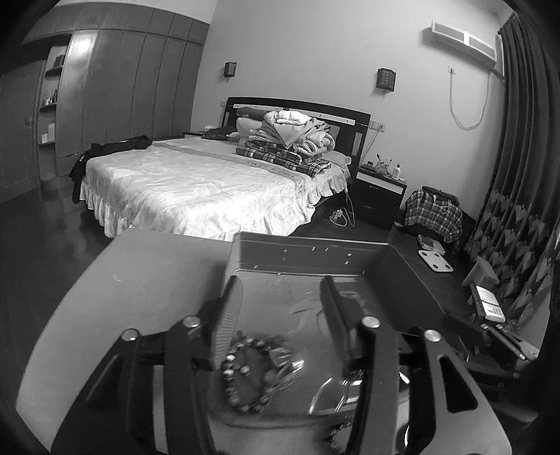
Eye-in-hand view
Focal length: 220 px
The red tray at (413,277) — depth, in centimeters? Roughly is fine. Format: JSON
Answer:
{"answer_cm": 25}
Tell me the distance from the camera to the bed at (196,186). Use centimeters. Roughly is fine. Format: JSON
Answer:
{"answer_cm": 72}
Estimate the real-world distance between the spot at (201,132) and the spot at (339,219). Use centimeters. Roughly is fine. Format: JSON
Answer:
{"answer_cm": 235}
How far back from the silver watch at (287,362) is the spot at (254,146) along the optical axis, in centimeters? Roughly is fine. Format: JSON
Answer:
{"answer_cm": 119}
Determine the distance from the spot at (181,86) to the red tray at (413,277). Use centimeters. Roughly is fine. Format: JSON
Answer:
{"answer_cm": 372}
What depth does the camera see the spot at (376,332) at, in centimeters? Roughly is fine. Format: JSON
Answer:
{"answer_cm": 7}
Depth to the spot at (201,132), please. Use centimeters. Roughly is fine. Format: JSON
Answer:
{"answer_cm": 279}
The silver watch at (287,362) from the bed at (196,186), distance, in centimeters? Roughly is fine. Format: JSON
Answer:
{"answer_cm": 69}
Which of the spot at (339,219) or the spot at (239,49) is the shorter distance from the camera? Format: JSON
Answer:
{"answer": "spot at (339,219)"}
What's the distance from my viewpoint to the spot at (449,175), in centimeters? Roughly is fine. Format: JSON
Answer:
{"answer_cm": 167}
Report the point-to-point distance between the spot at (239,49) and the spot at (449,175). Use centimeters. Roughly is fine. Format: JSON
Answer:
{"answer_cm": 312}
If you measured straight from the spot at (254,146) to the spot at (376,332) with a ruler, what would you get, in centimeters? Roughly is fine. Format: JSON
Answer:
{"answer_cm": 144}
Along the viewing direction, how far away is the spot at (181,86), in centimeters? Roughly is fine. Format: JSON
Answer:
{"answer_cm": 257}
